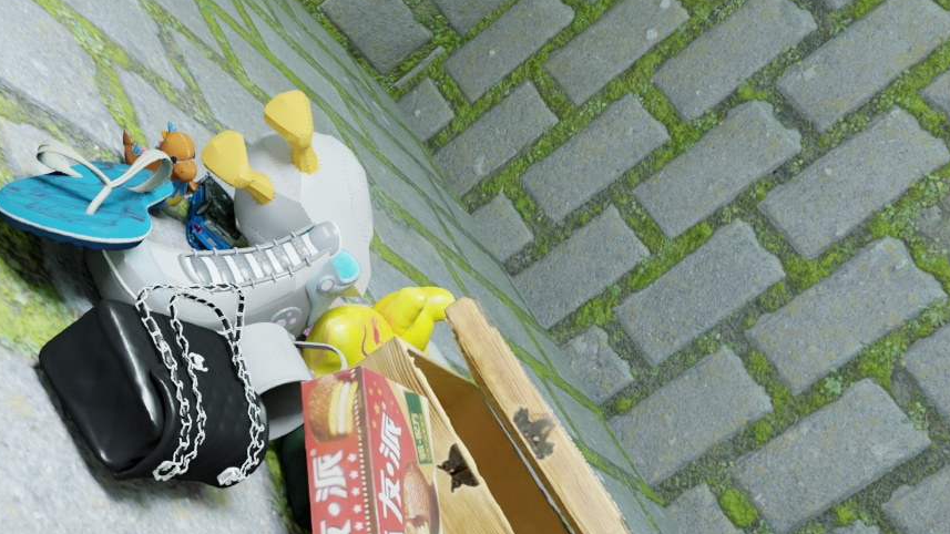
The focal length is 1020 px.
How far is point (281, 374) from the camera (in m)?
0.822
